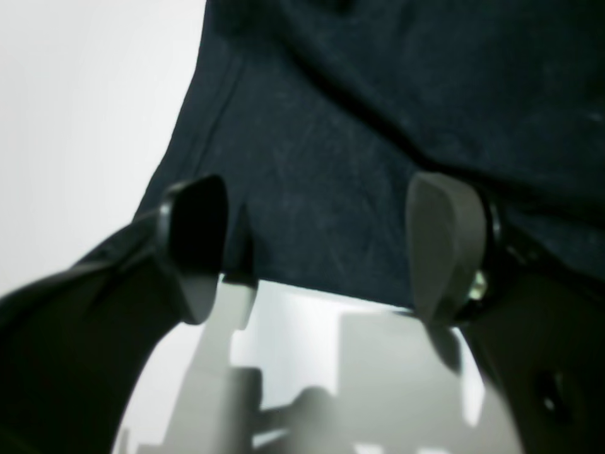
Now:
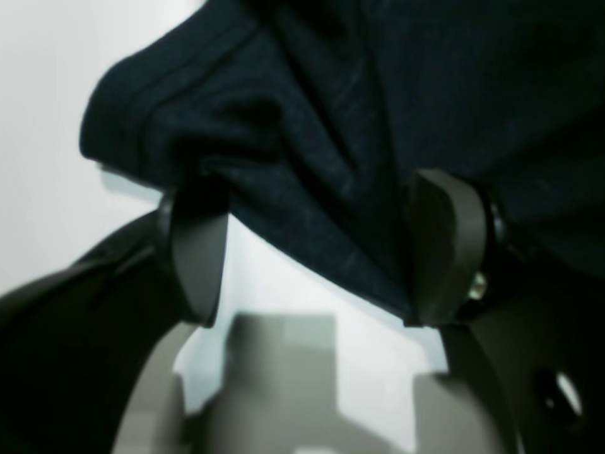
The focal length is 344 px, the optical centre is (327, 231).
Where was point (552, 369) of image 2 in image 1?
on the gripper
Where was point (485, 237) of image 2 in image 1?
on the gripper
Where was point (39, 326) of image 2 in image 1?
on the gripper
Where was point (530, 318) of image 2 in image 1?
on the gripper
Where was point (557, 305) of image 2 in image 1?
on the gripper
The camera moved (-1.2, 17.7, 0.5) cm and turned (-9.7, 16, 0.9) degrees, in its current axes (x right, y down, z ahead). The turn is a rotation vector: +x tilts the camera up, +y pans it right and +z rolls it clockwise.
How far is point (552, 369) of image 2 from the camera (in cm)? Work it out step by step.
In image 1: it moves with the camera, so can't triangulate
Depth by eye ~ 6.2 cm
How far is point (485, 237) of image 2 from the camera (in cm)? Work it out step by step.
In image 1: it moves with the camera, so can't triangulate
Depth by eye ~ 7.0 cm
